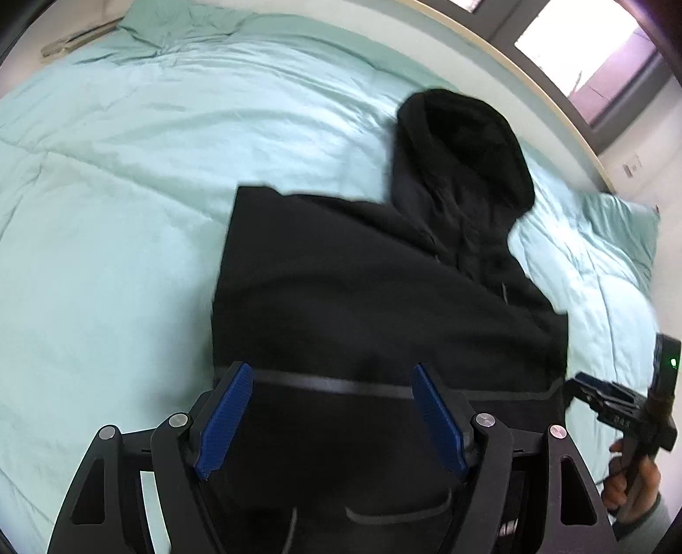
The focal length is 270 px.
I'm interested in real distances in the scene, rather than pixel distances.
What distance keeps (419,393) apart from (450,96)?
388 mm

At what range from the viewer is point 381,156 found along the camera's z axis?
0.356 meters

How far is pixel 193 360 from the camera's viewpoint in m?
0.166

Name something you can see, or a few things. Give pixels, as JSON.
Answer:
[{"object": "window", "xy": [576, 42]}, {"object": "pillow", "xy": [620, 221]}, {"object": "black hooded jacket", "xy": [383, 300]}, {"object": "light green duvet", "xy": [98, 213]}]

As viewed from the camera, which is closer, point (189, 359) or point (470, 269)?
point (189, 359)

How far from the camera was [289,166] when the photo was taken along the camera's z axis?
0.275 meters

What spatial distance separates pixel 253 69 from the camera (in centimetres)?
33.6

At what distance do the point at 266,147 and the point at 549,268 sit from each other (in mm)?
555

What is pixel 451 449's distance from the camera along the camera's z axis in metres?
0.065

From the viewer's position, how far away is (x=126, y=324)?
150 millimetres

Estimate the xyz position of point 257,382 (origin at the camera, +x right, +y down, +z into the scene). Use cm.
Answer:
(-4.6, 5.7, 13.5)

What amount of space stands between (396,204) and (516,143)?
0.270 m

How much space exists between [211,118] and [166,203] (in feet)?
0.452

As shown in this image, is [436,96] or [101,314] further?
[436,96]

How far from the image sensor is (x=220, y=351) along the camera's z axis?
13.6cm

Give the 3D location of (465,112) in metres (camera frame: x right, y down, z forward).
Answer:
(0.186, -0.247, 0.318)

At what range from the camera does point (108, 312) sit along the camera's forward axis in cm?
14.6

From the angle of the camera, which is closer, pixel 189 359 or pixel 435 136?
pixel 189 359
